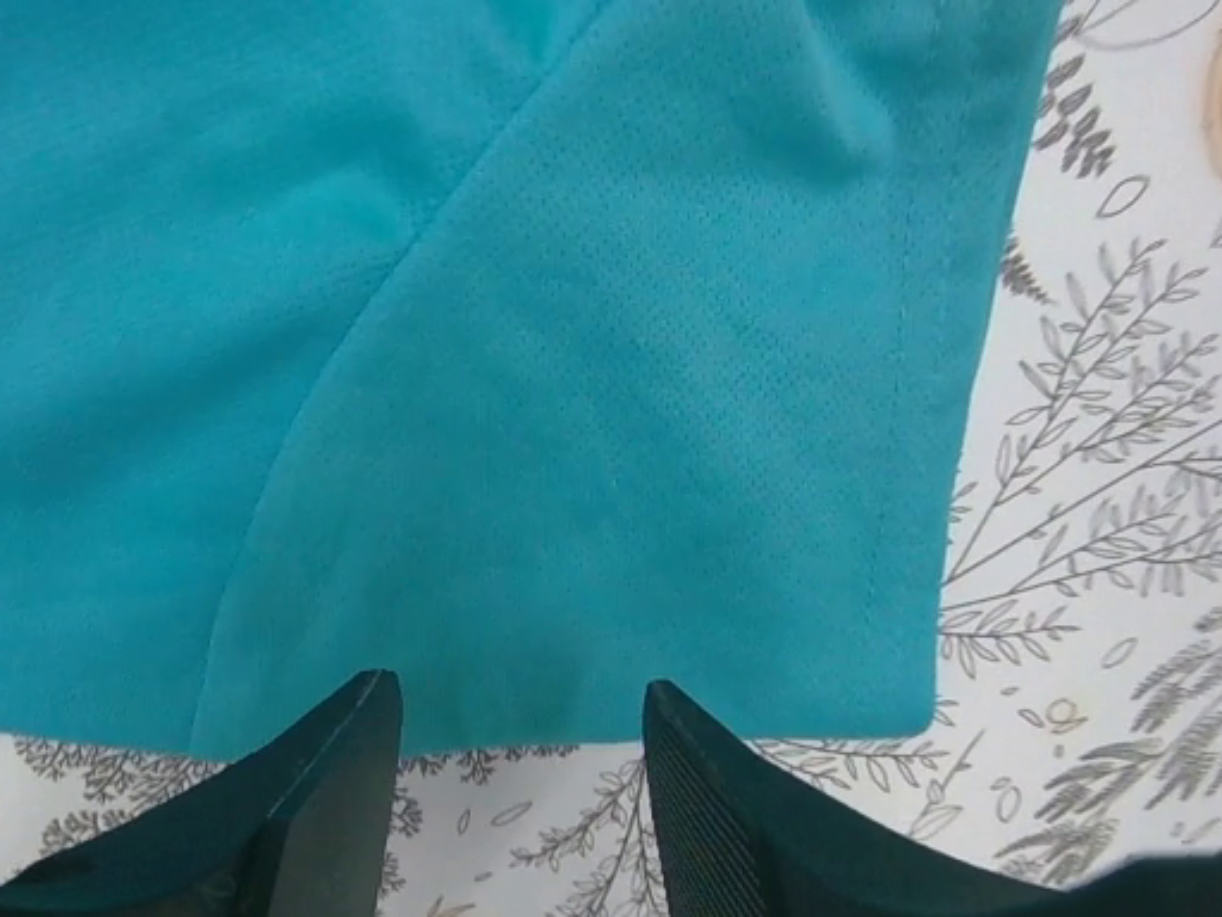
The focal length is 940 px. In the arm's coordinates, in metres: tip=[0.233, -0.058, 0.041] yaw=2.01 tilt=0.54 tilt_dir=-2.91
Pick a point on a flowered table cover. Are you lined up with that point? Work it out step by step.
Flowered table cover: at (1122, 626)
Spot straight below the gripper: (500, 639)
Offset right in the picture ≈ 0.129 m
Offset up in the picture ≈ -0.005 m
Picture right, in the arm's axes = (cos(yaw), sin(yaw)) = (cos(2.01), sin(2.01)) = (-0.425, 0.905)
Picture up, in the arm's axes = (-sin(yaw), cos(yaw)) = (-0.905, -0.425)
Move = offset right × picture right + offset up × picture up = 0.129 × (-0.425, 0.905) + (-0.005) × (-0.905, -0.425) = (-0.050, 0.119) m
New position = tip + move = (0.233, -0.058) + (-0.050, 0.119) = (0.183, 0.061) m
Distance to move = √((-0.050)² + 0.119²) = 0.129 m
Lined up (within 0.02 m)? 0.129 ≥ 0.02, so no
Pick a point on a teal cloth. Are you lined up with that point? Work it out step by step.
Teal cloth: at (507, 352)
Spot straight below the gripper: (500, 639)
Offset right in the picture ≈ 0.002 m
Offset up in the picture ≈ 0.051 m
Picture right, in the arm's axes = (cos(yaw), sin(yaw)) = (cos(2.01), sin(2.01)) = (-0.425, 0.905)
Picture up, in the arm's axes = (-sin(yaw), cos(yaw)) = (-0.905, -0.425)
Move = offset right × picture right + offset up × picture up = 0.002 × (-0.425, 0.905) + 0.051 × (-0.905, -0.425) = (-0.047, -0.020) m
New position = tip + move = (0.233, -0.058) + (-0.047, -0.020) = (0.186, -0.078) m
Distance to move = √((-0.047)² + (-0.020)²) = 0.051 m
Lined up (within 0.02 m)? 0.051 ≥ 0.02, so no
